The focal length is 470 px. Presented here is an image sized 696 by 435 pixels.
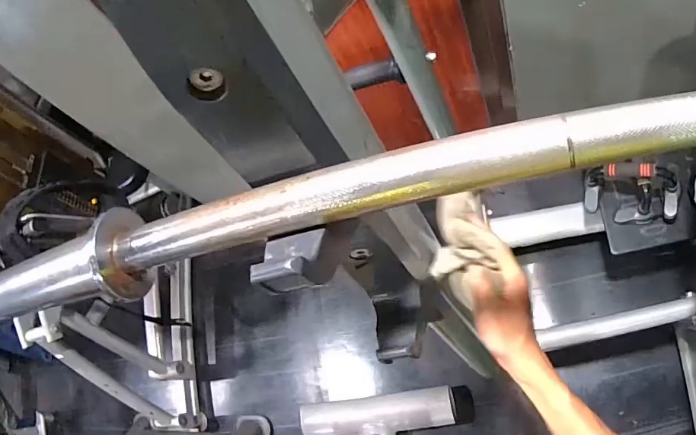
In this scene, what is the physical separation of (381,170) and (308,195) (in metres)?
0.043

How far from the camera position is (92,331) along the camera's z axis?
54.52 inches

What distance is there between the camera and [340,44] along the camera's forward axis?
99.5 centimetres

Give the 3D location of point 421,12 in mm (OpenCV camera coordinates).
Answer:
(127, -409, 861)

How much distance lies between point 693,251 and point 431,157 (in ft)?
4.119

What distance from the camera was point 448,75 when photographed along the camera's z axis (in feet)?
3.455

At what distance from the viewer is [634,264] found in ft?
3.858

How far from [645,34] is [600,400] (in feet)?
3.275

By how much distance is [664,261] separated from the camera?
1119mm

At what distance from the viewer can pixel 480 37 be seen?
94.9 centimetres

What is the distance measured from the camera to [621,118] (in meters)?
0.199

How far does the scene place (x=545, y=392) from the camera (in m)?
0.369

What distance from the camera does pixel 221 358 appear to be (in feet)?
5.645

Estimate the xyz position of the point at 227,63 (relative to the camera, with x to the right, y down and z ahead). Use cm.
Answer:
(-6.3, -7.6, 22.0)

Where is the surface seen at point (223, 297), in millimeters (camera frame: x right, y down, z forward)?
(-496, 301, 1773)
